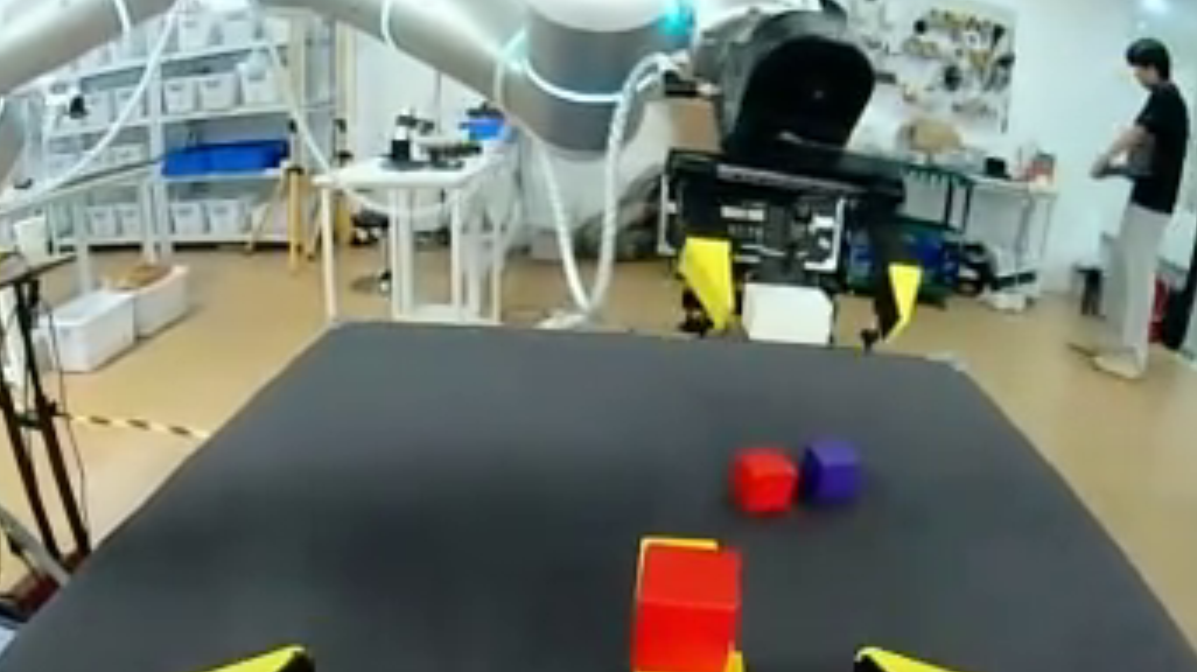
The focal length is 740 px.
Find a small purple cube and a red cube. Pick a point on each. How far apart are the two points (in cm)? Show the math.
Small purple cube: at (834, 463), depth ≈ 48.1 cm
Red cube: at (694, 586), depth ≈ 21.6 cm
Difference in the image plane ≈ 12.6 cm
Depth difference = 48.1 - 21.6 = 26.5 cm
Total distance = sqrt(difference in the image plane^2 + depth difference^2) = sqrt(12.6^2 + 26.5^2) = 29.3 cm
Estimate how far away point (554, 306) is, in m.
3.460
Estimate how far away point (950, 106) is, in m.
4.102
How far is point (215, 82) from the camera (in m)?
3.895
